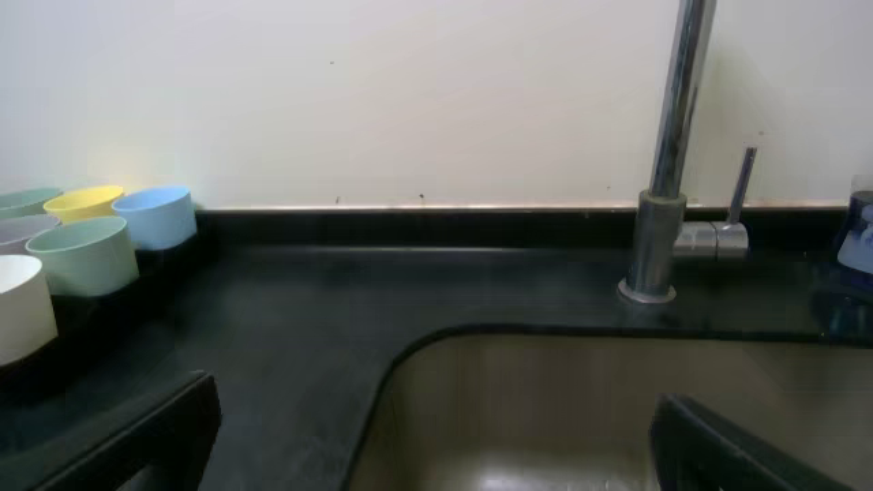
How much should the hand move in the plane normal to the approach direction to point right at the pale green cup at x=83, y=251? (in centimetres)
30.7 centimetres to the left; 10.8 centimetres down

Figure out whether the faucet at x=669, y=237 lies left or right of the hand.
Right

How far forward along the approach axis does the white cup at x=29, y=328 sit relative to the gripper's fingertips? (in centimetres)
18.8 centimetres

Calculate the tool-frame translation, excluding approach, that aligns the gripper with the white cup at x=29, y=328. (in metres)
0.310 metres to the left; 0.137 metres down

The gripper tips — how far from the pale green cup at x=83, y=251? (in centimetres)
41.4 centimetres

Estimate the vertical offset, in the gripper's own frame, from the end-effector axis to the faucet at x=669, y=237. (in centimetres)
9.7 centimetres down

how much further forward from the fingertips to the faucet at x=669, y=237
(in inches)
10.6 inches

